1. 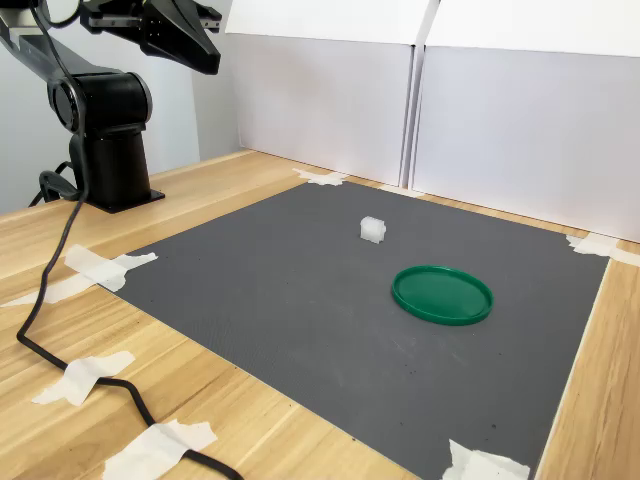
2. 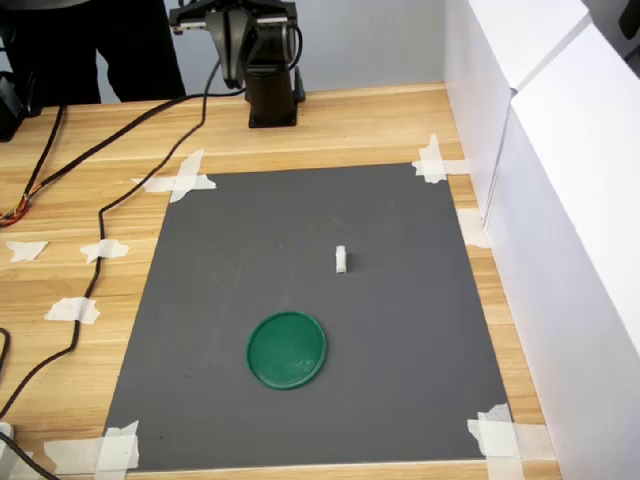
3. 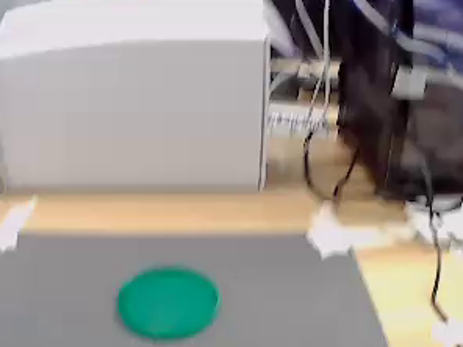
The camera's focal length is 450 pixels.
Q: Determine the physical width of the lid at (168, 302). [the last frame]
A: 8.6 cm
